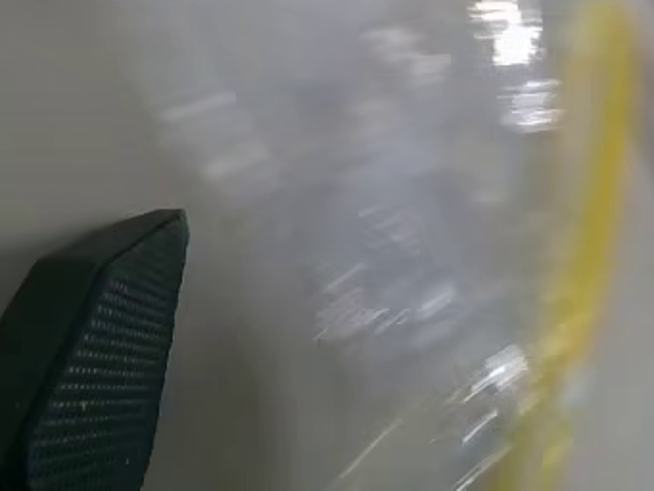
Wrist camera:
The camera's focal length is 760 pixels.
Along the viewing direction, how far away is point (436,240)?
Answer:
Somewhere near 13.9 cm.
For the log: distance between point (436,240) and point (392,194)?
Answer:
1.2 cm
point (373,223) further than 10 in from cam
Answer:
Nope
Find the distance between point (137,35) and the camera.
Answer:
About 10.7 cm from the camera.
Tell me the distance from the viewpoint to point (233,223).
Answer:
Depth: 10.9 cm.
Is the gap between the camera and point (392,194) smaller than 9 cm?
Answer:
Nope
